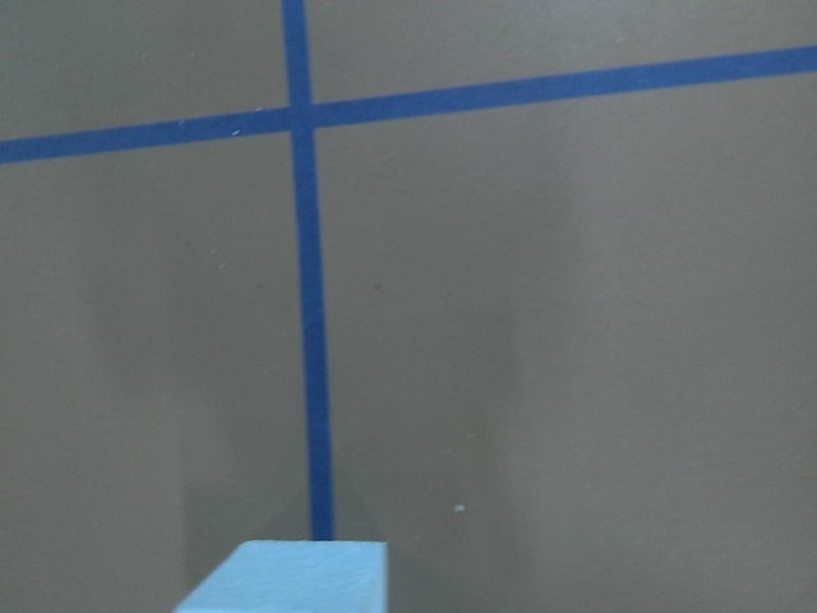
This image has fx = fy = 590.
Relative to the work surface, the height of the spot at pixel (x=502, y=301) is 0 cm.
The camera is 24 cm above the work surface.
